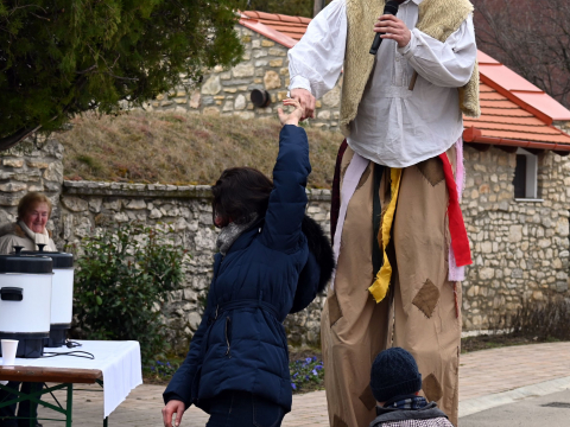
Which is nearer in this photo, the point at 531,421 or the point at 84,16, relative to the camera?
the point at 84,16

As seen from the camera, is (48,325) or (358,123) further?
(48,325)

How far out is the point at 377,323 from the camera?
13.9 feet

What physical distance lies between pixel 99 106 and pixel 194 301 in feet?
22.4

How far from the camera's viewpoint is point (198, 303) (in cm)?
1366

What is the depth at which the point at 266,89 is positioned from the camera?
1935 centimetres

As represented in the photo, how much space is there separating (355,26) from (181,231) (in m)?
9.33

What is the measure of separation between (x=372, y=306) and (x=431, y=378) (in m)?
0.35

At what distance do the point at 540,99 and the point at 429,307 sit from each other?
18359 millimetres

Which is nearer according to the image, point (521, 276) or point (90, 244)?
point (90, 244)

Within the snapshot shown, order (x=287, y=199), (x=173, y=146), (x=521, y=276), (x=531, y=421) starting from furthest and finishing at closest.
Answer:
1. (x=521, y=276)
2. (x=173, y=146)
3. (x=531, y=421)
4. (x=287, y=199)

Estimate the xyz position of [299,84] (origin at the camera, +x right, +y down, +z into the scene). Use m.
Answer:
(0.05, -0.47, 4.14)

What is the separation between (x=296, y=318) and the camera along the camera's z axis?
1446 cm

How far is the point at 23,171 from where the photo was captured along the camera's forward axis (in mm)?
11770

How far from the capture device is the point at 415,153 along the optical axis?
4.20m

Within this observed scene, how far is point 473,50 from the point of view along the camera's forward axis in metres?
4.22

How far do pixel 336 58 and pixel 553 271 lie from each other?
16.8 metres

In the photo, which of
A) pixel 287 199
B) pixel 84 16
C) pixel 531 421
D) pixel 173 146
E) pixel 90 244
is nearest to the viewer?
pixel 287 199

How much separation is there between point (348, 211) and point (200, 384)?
34.3 inches

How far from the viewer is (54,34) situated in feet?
19.0

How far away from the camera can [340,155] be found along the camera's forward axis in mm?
4428

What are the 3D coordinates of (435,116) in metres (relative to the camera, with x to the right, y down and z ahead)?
(0.57, -0.37, 4.27)

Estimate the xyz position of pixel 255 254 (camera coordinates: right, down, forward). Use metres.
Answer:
(-0.10, 0.15, 4.01)
